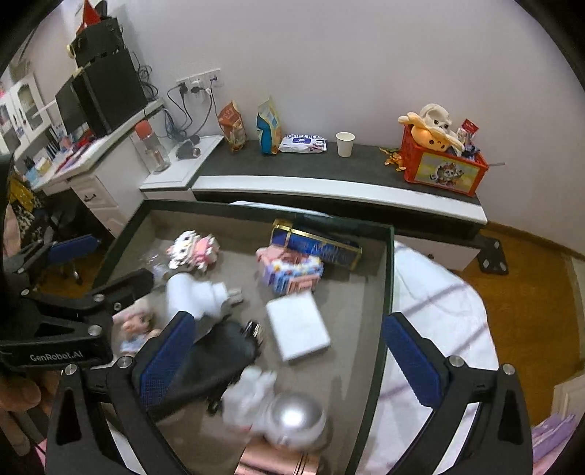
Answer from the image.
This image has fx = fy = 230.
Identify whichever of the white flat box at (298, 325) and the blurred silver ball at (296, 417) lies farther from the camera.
The white flat box
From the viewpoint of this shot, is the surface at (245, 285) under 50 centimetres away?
Yes
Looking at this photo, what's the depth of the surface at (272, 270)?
About 18.1 centimetres
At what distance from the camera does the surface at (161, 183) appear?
About 84.4 centimetres
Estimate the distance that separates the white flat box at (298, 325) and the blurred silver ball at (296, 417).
About 7.3 centimetres
